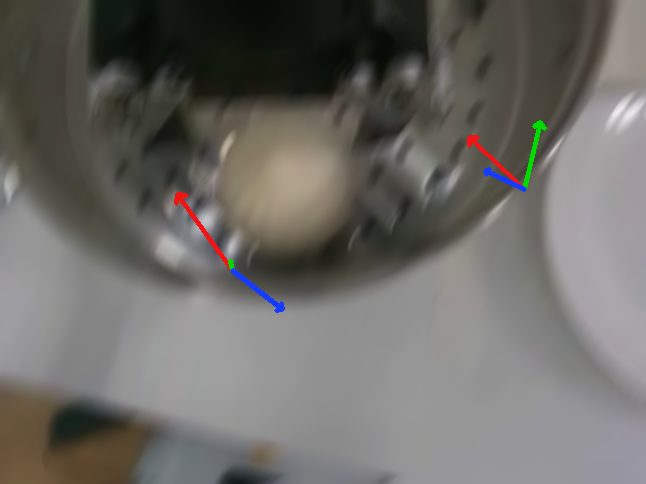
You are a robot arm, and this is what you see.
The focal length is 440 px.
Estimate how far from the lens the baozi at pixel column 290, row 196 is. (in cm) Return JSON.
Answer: {"result_cm": 22.6}
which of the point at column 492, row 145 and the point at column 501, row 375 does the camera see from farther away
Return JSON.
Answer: {"result": "point at column 501, row 375"}
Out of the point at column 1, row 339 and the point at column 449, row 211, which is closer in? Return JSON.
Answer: {"result": "point at column 449, row 211"}
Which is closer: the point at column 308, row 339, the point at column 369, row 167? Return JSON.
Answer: {"result": "point at column 369, row 167"}
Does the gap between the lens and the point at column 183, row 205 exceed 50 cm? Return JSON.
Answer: {"result": false}
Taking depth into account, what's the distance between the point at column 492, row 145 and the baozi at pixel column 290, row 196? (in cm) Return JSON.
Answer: {"result_cm": 11.7}
